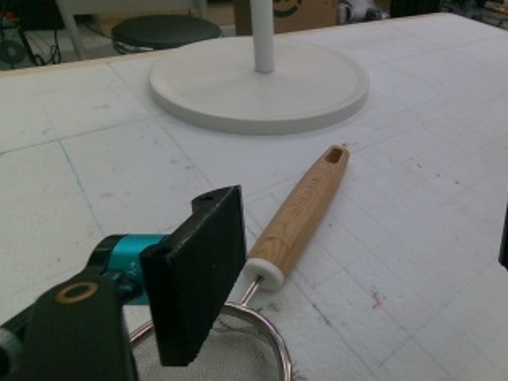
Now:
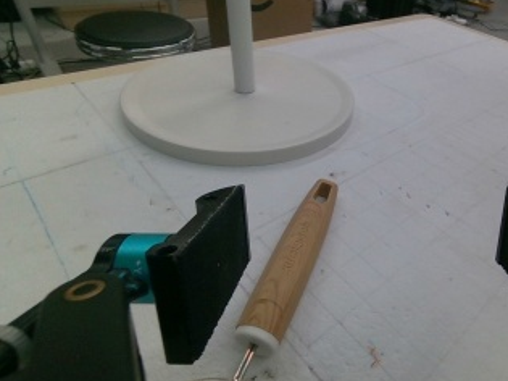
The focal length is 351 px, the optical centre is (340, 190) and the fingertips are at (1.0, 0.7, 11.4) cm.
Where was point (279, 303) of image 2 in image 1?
[285, 241]
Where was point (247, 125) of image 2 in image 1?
[265, 99]
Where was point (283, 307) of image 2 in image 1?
[289, 246]
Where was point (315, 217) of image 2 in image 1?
[325, 175]
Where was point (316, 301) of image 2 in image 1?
[323, 249]
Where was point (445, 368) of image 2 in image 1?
[447, 314]
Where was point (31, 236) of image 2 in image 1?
[64, 184]
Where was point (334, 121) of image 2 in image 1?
[349, 98]
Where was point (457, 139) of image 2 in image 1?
[470, 119]
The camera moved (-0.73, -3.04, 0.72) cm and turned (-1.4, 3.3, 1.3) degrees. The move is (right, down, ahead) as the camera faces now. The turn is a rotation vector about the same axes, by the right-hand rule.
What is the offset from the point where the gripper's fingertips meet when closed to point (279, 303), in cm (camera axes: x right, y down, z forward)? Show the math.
Same point in image 1: (285, 241)
Lens distortion: small
With the camera's turn undone = (285, 241) rotated by (1.4, -3.3, -1.3) degrees = (265, 234)
Parallax in y = 234 - 303 = -69 px
Pixels from centre = 234 - 190 = 44 px
Depth = (focal length * move down - pixels from centre * move ahead) / parallax = (351 * (-3.04) - 44 * 0.72) / (-69) = (-1067.04 - 31.68) / (-69) = -1098.72 / (-69) = 15.9 cm
Right of the camera = (x - centre x) * depth / focal length = (279 - 340) * 15.9 / 351 = -2.8 cm
Down from the camera = (y - centre y) * depth / focal length = (303 - 190) * 15.9 / 351 = 5.1 cm
Offset = (right, down, depth) - fingertips = (-2.8, 5.1, 15.9) - (1.0, 0.7, 11.4) = (-3.8, 4.4, 4.5) cm
Is that point where the fingertips would close? no
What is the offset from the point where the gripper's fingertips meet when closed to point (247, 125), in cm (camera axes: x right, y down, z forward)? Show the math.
Same point in image 1: (265, 99)
Lens distortion: small
With the camera's turn undone = (265, 99) rotated by (1.4, -3.3, -1.3) degrees = (241, 90)
Parallax in y = 90 - 125 = -35 px
Pixels from centre = 90 - 190 = -100 px
Depth = (focal length * move down - pixels from centre * move ahead) / parallax = (351 * (-3.04) - (-100) * 0.72) / (-35) = (-1067.04 - (-72)) / (-35) = -995.04 / (-35) = 28.4 cm
Right of the camera = (x - centre x) * depth / focal length = (247 - 340) * 28.4 / 351 = -7.5 cm
Down from the camera = (y - centre y) * depth / focal length = (125 - 190) * 28.4 / 351 = -5.3 cm
Offset = (right, down, depth) - fingertips = (-7.5, -5.3, 28.4) - (1.0, 0.7, 11.4) = (-8.5, -6.0, 17.0) cm
Is that point where the fingertips would close? no
